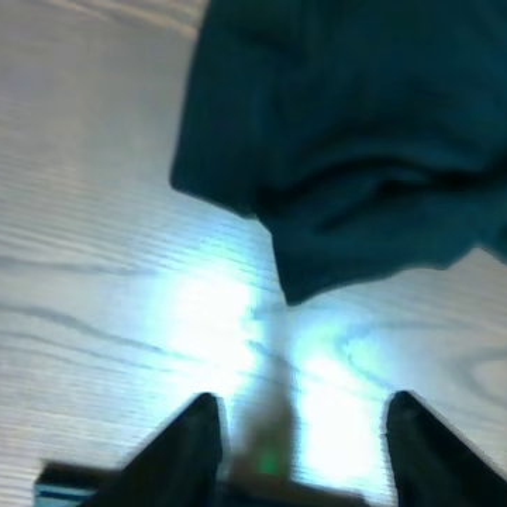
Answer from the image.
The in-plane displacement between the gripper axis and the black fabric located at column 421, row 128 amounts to 87 millimetres right and 6 millimetres up.
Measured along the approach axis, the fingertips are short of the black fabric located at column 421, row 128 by 276 millimetres.
